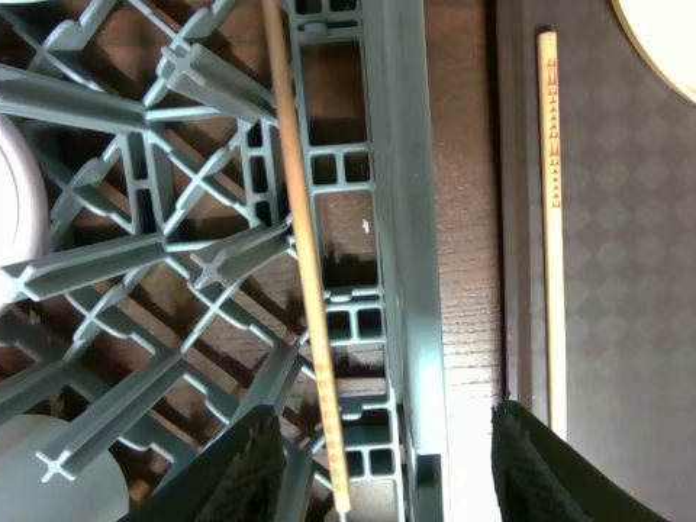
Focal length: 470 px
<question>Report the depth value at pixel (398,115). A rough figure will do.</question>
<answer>109mm.</answer>
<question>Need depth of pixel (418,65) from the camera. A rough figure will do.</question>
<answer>106mm.</answer>
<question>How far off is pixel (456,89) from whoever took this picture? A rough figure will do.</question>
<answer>198mm.</answer>
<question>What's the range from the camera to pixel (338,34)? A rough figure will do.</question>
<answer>187mm.</answer>
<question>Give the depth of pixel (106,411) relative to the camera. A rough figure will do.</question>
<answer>161mm.</answer>
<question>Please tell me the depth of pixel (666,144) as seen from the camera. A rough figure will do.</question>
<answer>195mm.</answer>
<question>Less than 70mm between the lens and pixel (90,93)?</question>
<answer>No.</answer>
